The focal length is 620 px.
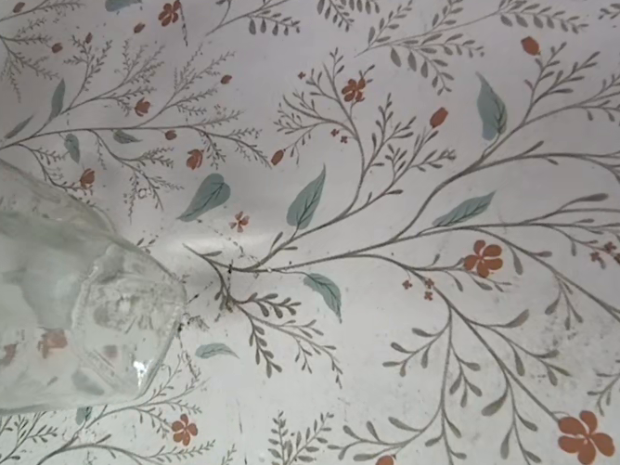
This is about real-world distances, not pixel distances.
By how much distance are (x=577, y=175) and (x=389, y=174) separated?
83 millimetres

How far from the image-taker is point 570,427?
25.0cm

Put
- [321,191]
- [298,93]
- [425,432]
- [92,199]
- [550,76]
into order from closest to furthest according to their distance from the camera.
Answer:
[425,432] < [550,76] < [321,191] < [298,93] < [92,199]

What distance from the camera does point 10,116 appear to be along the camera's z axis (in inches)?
16.77

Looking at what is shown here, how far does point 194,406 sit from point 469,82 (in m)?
0.20

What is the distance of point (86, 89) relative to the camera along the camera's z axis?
0.40 m

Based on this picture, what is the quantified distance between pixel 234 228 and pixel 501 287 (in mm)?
138

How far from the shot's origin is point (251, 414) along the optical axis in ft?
0.98

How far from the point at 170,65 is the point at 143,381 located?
0.595ft

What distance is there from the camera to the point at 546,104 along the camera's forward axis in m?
0.29

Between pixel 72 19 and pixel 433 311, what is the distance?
0.32m

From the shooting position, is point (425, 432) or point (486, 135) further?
point (486, 135)

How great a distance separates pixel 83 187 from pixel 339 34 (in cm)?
17.8

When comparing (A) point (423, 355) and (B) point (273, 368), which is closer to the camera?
(A) point (423, 355)

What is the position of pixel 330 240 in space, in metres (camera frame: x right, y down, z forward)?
(0.009, 0.004, 0.310)

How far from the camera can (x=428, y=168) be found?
0.30 m

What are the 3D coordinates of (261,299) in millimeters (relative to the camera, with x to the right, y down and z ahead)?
(-26, 31, 315)

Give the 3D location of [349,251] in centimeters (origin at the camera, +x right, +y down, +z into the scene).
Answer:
(1.8, 0.8, 30.4)

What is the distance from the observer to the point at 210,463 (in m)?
0.30

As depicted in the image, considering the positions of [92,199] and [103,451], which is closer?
[103,451]

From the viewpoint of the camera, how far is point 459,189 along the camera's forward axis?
29.3cm

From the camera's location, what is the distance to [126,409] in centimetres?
32.6

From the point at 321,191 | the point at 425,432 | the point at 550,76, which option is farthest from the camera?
the point at 321,191
